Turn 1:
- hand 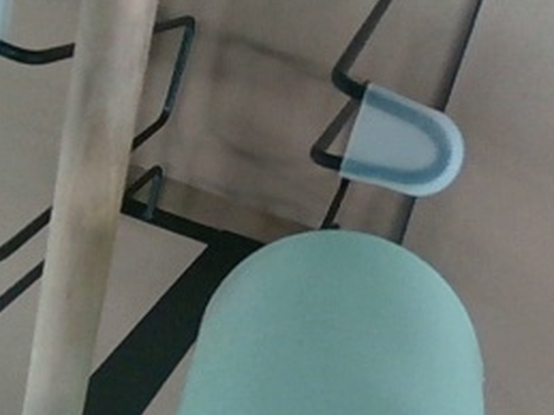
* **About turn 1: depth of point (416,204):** 13.3 inches
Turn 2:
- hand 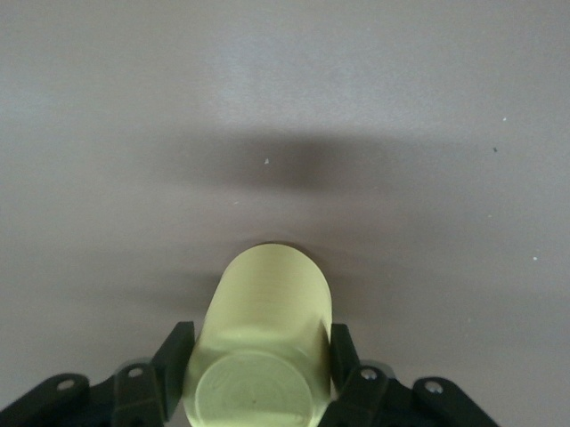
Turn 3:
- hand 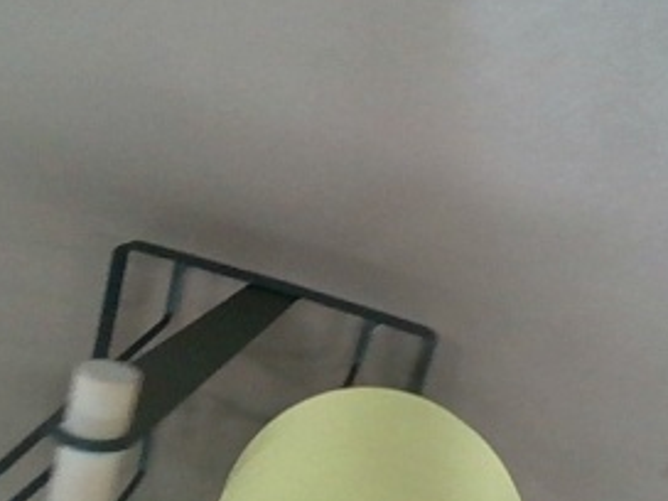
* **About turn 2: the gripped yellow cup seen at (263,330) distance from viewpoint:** 4.7 inches
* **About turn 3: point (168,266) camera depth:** 15.2 inches
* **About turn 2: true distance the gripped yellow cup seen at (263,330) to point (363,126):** 4.9 inches
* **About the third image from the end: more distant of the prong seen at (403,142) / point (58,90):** point (58,90)
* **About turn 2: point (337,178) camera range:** 7.8 inches
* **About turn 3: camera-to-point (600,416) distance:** 14.2 inches
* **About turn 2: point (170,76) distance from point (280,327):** 6.0 inches
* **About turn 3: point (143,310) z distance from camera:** 15.4 inches
